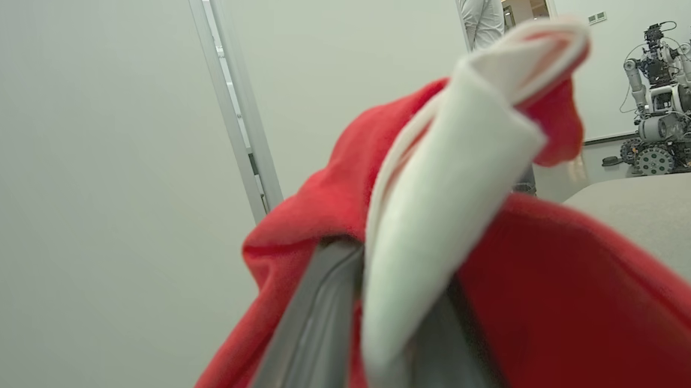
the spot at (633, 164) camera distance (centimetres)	242.2
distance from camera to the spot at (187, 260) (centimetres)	76.1
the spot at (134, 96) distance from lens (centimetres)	72.2
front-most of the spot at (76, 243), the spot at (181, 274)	spot at (76, 243)
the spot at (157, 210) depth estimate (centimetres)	73.3
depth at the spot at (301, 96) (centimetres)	95.8
